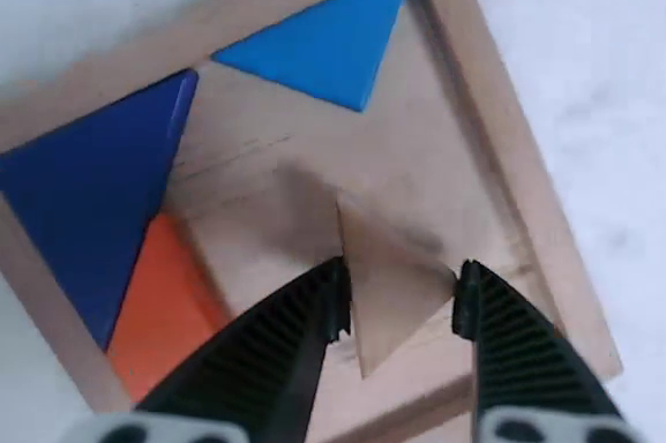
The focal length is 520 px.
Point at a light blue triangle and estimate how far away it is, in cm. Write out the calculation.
Pixel: (329, 40)
Edge pixels: (311, 7), (361, 111)
Size in pixels = √((361 − 311)² + (111 − 7)²) = 115 px
Real size ≈ 2.8 cm
Distance = focal length × real size / size in pixels = 520 × 2.8 / 115 = 12.7 cm
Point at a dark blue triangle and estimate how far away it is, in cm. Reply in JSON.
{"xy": [92, 192], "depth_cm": 12.4}
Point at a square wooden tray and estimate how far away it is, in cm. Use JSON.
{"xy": [519, 167], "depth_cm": 14.3}
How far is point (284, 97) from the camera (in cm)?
13.2
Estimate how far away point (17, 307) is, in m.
0.134
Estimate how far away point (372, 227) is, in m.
0.128
